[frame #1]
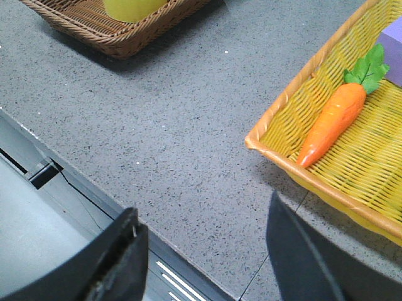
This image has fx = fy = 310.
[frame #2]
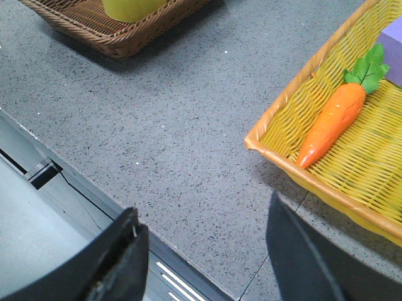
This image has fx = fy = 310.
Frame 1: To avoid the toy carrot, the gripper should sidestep left.
